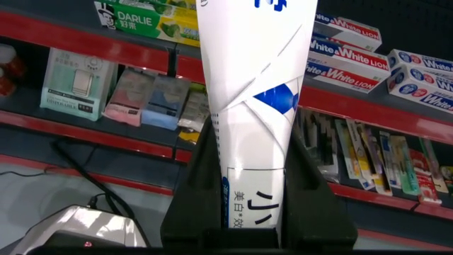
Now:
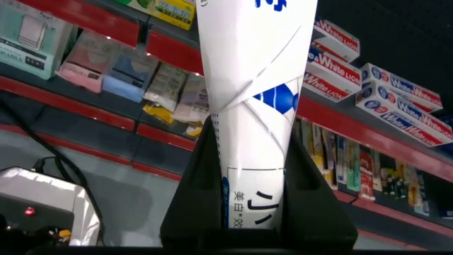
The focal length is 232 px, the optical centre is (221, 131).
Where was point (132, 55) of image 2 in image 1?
[164, 89]
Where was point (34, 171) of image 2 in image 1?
[89, 207]
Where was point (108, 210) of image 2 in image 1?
[155, 240]
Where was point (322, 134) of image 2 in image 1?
[362, 138]
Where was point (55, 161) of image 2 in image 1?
[106, 198]
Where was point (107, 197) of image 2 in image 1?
[154, 228]
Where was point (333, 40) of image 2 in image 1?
[350, 33]
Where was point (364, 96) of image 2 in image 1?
[397, 82]
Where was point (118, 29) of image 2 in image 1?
[151, 60]
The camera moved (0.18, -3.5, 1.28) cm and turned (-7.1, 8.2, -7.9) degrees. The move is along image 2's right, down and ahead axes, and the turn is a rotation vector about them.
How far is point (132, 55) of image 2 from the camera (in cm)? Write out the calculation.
Match in image 1: (164, 89)
Lens distortion: small
With the camera's turn undone = (164, 89) rotated by (7.1, -8.2, 7.9) degrees = (134, 45)
Disparity in y = 45 - 55 = -10 px
Pixels from centre = 45 - 131 = -86 px
Depth = (focal length * move down - pixels from centre * move ahead) / disparity = (232 * (-3.5) - (-86) * 1.28) / (-10) = (-812 - (-110.08)) / (-10) = -701.92 / (-10) = 70.2 cm
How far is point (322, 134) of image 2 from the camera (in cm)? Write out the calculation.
Match in image 1: (362, 138)
Lens distortion: small
With the camera's turn undone = (362, 138) rotated by (7.1, -8.2, 7.9) degrees = (320, 126)
Disparity in y = 126 - 134 = -8 px, too small to triangulate
Estimated depth ~ 89.3 cm
